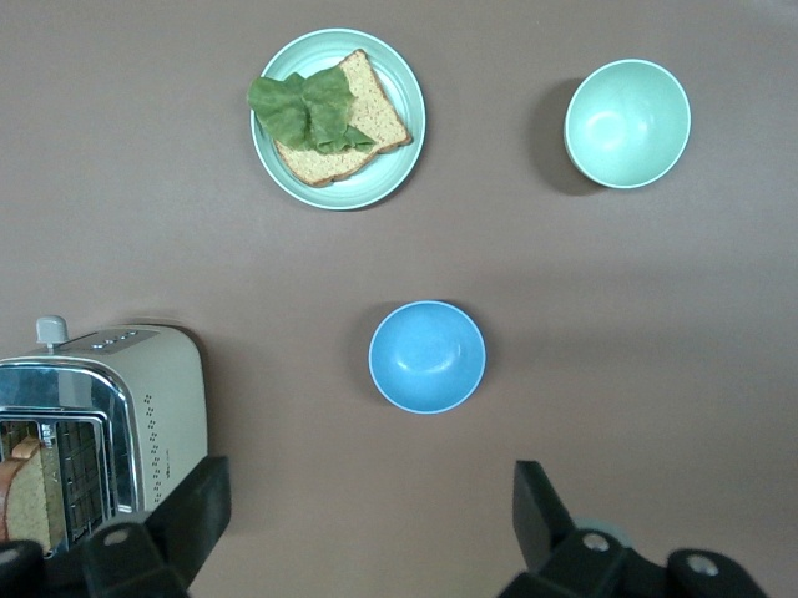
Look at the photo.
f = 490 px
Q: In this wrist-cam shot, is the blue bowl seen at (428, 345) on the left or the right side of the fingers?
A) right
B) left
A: A
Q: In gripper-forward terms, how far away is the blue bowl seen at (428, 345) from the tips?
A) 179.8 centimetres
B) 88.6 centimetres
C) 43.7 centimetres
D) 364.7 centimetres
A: C
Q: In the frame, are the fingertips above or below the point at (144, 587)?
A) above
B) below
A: A
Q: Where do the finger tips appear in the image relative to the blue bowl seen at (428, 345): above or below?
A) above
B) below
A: B
